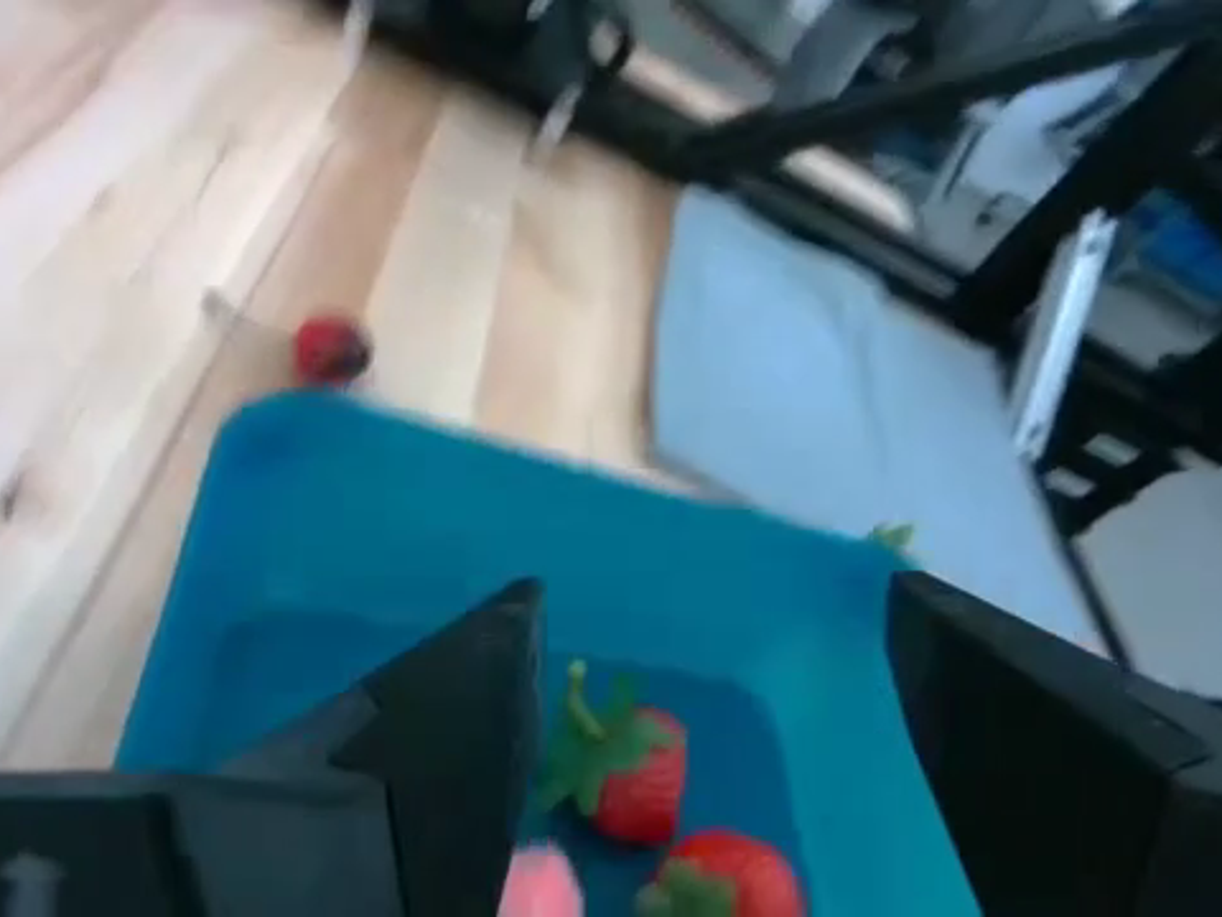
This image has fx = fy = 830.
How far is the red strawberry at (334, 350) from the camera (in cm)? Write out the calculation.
Physical size ~ 2.2 cm
Edges: (294, 350), (370, 350)
Apparent size = 370 - 294 = 76 px
Depth = focal length * physical size / apparent size = 830 * 2.2 / 76 = 24.0 cm
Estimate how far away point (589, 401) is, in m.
0.323
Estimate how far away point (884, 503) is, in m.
0.375
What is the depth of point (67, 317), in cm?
23.1
